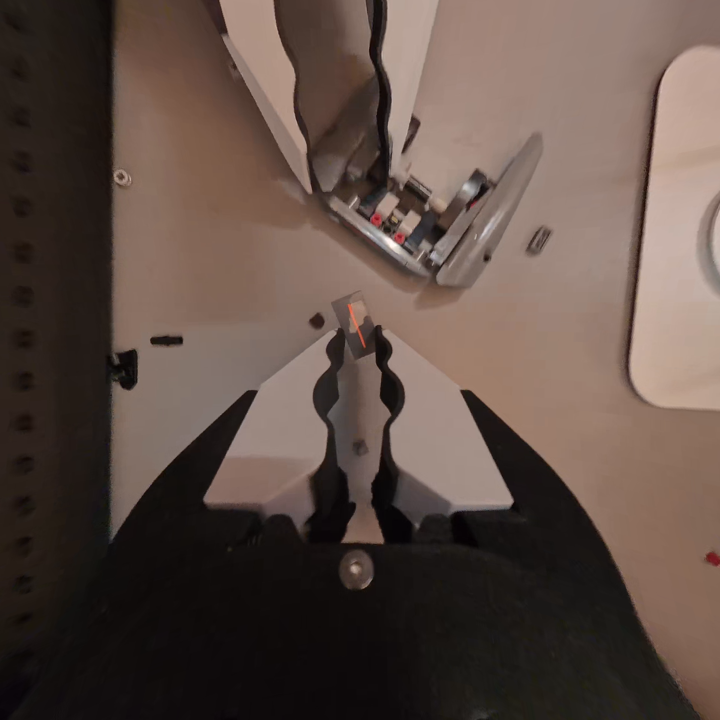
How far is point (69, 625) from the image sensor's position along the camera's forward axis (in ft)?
0.55

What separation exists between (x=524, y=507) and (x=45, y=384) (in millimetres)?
221

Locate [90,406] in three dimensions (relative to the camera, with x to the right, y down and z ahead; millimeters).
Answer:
(-150, 26, 169)

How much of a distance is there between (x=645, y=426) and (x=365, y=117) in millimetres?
265

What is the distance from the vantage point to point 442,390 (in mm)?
95

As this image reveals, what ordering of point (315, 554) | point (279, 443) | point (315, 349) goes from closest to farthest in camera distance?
point (315, 554) → point (279, 443) → point (315, 349)

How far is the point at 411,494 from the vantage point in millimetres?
69

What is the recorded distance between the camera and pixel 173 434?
184mm

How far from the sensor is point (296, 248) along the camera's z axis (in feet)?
0.60

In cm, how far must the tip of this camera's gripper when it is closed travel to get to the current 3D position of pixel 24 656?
25.3

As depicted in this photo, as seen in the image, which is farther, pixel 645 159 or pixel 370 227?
pixel 645 159

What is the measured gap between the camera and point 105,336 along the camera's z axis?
17.3cm

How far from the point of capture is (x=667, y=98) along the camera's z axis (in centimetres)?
19.1

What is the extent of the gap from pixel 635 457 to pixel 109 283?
35.3 cm

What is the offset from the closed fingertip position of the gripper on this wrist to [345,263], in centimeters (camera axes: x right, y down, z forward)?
(-1.0, -4.5, 3.4)

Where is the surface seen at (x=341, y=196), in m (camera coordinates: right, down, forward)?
(-0.010, -0.094, 0.174)

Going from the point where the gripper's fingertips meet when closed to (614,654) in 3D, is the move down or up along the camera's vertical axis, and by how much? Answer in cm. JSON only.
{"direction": "down", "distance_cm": 5.7}

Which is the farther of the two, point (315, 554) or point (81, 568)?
point (81, 568)

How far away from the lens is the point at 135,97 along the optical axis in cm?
17.2

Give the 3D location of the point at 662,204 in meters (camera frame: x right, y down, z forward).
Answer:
(0.195, -0.100, 0.195)

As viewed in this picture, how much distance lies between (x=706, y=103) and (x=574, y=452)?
0.24 meters

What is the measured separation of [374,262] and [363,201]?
1.36 inches

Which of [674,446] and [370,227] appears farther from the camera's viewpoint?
[674,446]

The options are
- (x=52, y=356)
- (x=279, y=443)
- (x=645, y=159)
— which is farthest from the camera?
(x=645, y=159)

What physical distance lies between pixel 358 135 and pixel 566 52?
14.9 centimetres

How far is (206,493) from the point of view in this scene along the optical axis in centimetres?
6.5

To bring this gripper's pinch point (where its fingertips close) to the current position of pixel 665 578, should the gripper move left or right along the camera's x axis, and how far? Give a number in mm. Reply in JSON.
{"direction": "right", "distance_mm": 215}
